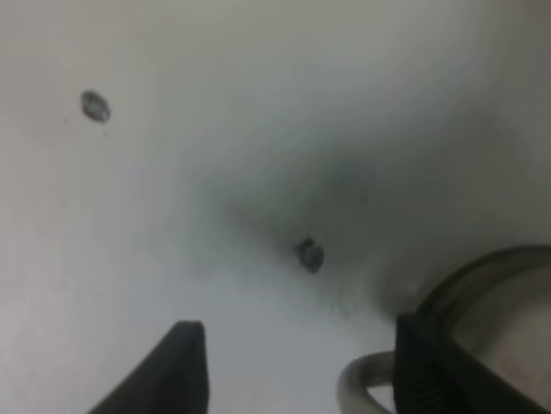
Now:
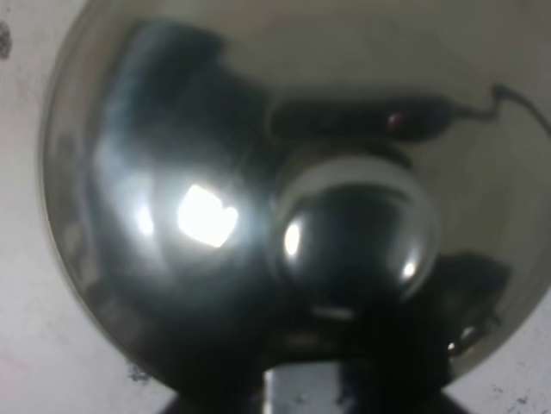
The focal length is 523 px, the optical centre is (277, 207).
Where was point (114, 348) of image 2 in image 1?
out of view
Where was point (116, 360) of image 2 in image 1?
out of view
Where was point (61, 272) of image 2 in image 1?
out of view
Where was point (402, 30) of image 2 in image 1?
out of view
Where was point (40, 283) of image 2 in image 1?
out of view
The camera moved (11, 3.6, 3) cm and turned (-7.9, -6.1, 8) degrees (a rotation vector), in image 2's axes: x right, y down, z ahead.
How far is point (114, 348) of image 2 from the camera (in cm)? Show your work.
Same point in image 1: out of view, so can't triangulate
Depth ≈ 18.3 cm
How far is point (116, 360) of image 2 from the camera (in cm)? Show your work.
Same point in image 1: out of view, so can't triangulate
Depth ≈ 18.4 cm
